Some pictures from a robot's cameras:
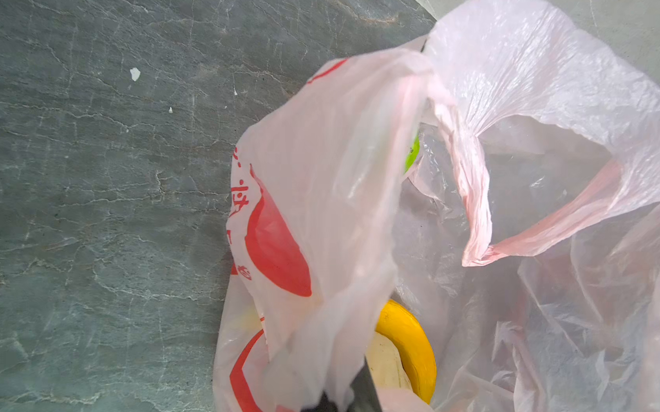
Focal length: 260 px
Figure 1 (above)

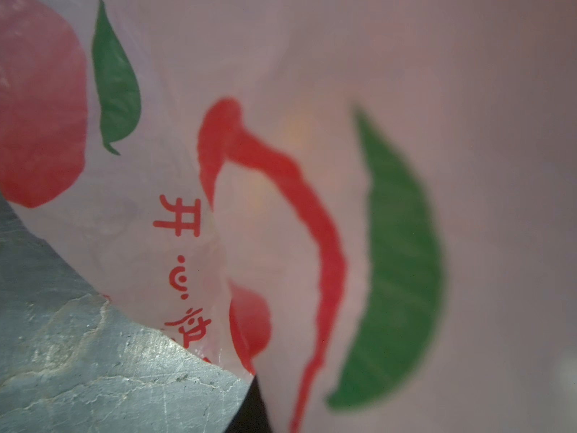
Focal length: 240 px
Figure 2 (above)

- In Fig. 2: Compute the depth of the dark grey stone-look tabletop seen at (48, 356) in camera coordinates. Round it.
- About 13 centimetres
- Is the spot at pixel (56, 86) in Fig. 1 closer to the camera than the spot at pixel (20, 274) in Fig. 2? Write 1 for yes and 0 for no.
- 0
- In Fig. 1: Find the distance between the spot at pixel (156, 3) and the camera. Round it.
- About 23 centimetres
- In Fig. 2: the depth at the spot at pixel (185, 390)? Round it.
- About 16 centimetres
